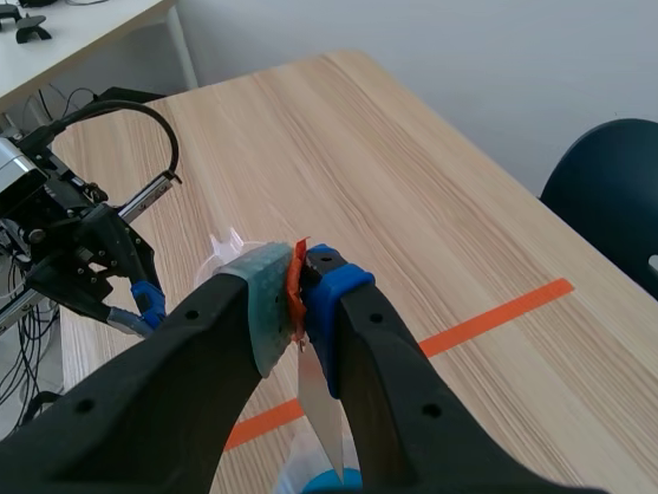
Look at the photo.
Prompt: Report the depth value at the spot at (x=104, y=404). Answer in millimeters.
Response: 65 mm.

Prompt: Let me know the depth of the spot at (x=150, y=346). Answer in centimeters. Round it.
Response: 8 cm.

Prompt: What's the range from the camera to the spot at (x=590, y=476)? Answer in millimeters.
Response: 371 mm.

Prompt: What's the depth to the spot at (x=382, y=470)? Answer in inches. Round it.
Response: 3 in.

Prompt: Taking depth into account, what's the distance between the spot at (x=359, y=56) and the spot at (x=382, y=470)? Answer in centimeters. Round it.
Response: 93 cm.

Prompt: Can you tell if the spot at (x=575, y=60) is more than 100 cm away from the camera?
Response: No.

